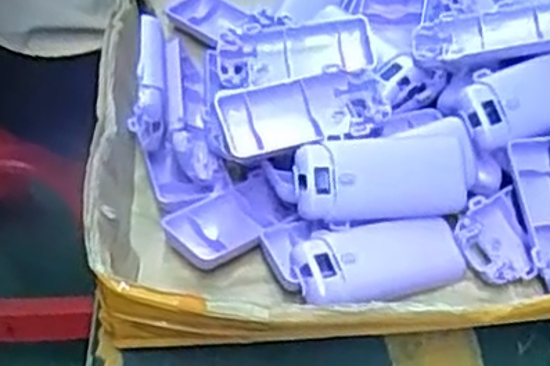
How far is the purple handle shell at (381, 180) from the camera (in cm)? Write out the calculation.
Edges: (295, 185), (466, 172)
True size ≈ 9.3 cm
Size in pixels = sqrt((466 - 295)^2 + (185 - 172)^2) = 171 px
Focal length ≈ 820 px
Distance from the camera = focal length * true size / size in pixels = 820 * 9.3 / 171 = 44.6 cm
